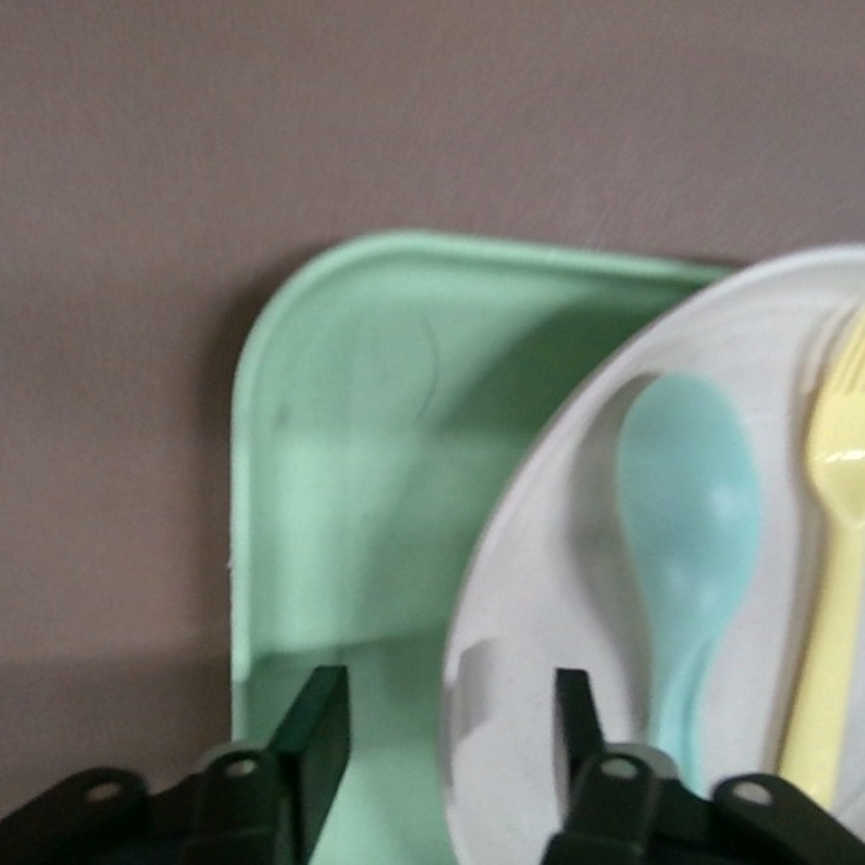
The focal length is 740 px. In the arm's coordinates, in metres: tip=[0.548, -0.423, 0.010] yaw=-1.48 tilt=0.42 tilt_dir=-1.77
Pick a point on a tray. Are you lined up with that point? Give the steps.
Tray: pixel (403, 370)
Going straight down, the gripper lands at: (449, 741)
Error right in the picture ≈ -0.006 m
Error up in the picture ≈ 0.083 m
Picture right, in the arm's axes = (cos(yaw), sin(yaw)) = (cos(-1.48), sin(-1.48)) = (0.091, -0.996)
Picture up, in the arm's axes = (-sin(yaw), cos(yaw)) = (0.996, 0.091)
Move = error right × picture right + error up × picture up = -0.006 × (0.091, -0.996) + 0.083 × (0.996, 0.091) = (0.082, 0.014) m
Goal = tip + move = (0.548, -0.423) + (0.082, 0.014) = (0.630, -0.409) m
Distance to move = √(0.082² + 0.014²) = 0.083 m
Lined up (within 0.02 m)? 0.083 ≥ 0.02, so no
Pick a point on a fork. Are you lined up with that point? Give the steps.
Fork: pixel (845, 422)
Going straight down, the gripper lands at: (449, 741)
Error right in the picture ≈ 0.108 m
Error up in the picture ≈ 0.064 m
Picture right, in the arm's axes = (cos(yaw), sin(yaw)) = (cos(-1.48), sin(-1.48)) = (0.091, -0.996)
Picture up, in the arm's axes = (-sin(yaw), cos(yaw)) = (0.996, 0.091)
Move = error right × picture right + error up × picture up = 0.108 × (0.091, -0.996) + 0.064 × (0.996, 0.091) = (0.074, -0.102) m
Goal = tip + move = (0.548, -0.423) + (0.074, -0.102) = (0.622, -0.525) m
Distance to move = √(0.074² + (-0.102)²) = 0.126 m
Lined up (within 0.02 m)? 0.126 ≥ 0.02, so no
